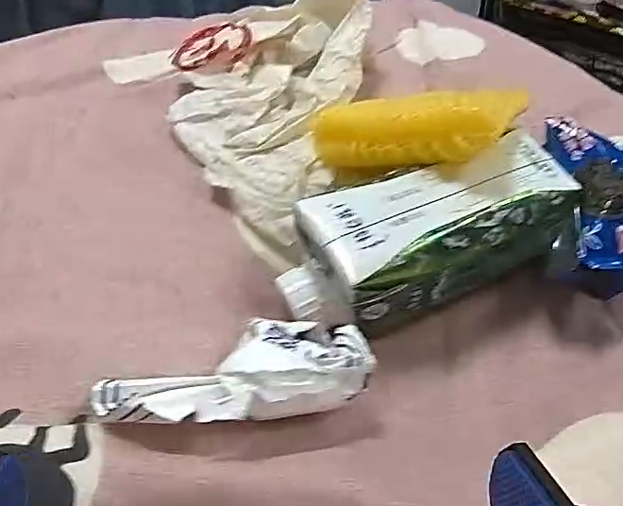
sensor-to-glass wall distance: glass wall not found
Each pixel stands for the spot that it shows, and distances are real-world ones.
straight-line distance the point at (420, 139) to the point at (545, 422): 4.8 inches
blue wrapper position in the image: (607, 222)
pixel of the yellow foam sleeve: (406, 126)
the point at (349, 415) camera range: 7.9 inches
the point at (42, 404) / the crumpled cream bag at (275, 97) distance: 7.7 inches
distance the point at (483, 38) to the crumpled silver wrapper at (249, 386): 13.0 inches
